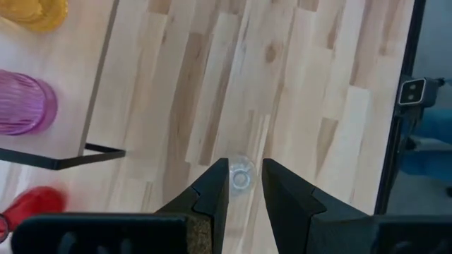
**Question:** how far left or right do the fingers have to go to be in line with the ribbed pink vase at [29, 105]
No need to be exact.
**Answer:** Left by 20 cm.

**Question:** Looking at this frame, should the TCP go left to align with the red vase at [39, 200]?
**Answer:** Yes.

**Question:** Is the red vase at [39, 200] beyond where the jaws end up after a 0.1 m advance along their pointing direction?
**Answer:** Yes.

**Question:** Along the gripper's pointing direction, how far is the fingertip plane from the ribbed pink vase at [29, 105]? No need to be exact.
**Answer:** ~11 cm.

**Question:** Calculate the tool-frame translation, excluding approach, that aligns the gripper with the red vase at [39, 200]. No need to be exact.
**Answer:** Left by 30 cm and down by 16 cm.

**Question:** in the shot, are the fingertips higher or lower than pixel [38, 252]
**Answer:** Higher.

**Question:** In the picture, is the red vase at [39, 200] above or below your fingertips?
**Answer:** Below.

